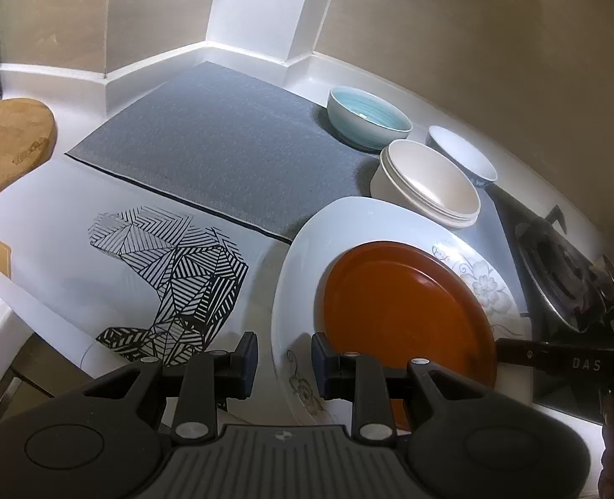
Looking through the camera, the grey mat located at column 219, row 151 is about 307 millimeters away.
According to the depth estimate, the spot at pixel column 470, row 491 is 38 millimeters from the camera.
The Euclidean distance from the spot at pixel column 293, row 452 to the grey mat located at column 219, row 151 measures 303 millimeters.
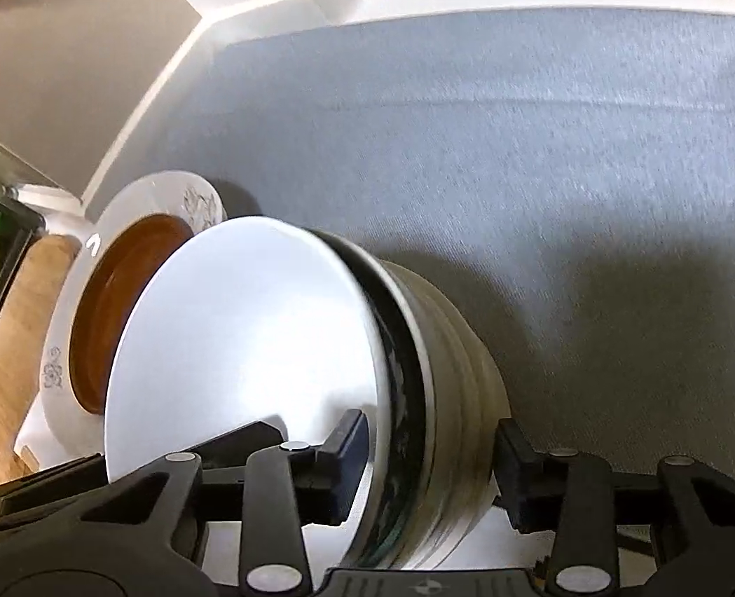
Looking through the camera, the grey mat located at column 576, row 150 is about 234 millimeters away.
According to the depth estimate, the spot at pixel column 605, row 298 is 195 millimeters from the camera.
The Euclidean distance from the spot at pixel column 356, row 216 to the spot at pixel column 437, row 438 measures 194 millimeters.
